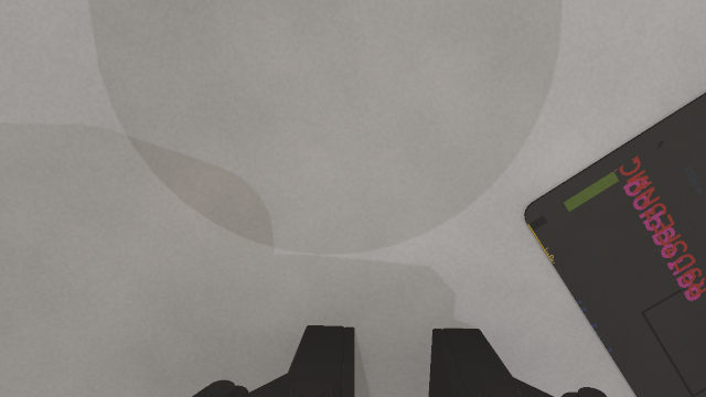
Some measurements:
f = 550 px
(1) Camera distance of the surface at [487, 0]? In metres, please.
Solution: about 0.103 metres
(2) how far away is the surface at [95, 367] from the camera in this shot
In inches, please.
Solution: about 4.8 inches
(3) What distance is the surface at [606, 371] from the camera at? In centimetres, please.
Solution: about 12.5 centimetres
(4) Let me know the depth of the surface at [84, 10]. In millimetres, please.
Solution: about 103 millimetres
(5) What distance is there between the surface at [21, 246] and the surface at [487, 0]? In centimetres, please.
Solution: about 10.7 centimetres
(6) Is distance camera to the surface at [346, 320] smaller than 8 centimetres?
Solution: no
